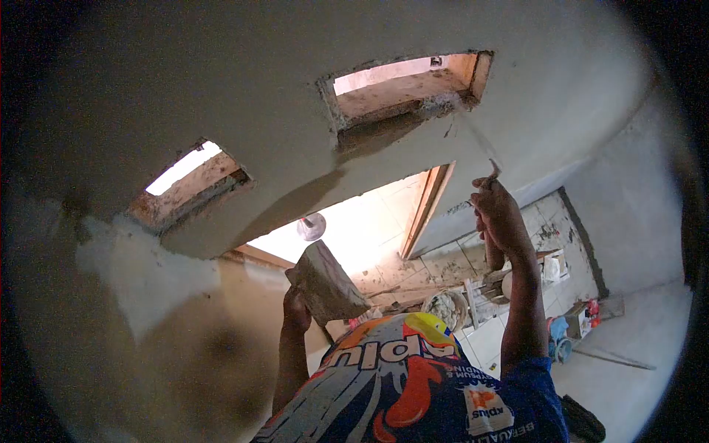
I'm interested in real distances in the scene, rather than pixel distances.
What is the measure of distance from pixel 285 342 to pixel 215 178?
15.24 inches

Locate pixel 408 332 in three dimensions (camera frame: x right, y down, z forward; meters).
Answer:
(0.097, 0.169, 0.358)

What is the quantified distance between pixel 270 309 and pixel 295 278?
45.0cm

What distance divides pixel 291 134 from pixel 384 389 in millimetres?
380

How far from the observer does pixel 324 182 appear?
0.500 m

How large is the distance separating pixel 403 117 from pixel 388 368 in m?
0.443

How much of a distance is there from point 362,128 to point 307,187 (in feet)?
0.588

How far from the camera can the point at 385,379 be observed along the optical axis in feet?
0.773

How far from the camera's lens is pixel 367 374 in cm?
25.3

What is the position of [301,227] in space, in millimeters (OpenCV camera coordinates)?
(-570, -75, 2477)

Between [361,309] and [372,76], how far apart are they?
1.803m

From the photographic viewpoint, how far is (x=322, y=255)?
573 millimetres

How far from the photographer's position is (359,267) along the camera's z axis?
7.969ft

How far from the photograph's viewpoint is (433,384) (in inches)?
7.92

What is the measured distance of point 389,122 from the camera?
41.0 centimetres

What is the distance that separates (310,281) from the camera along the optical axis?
1.732 feet

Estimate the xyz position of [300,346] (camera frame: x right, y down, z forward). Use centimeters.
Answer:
(-11.7, 25.4, 45.8)

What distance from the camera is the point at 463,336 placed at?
189.8 cm
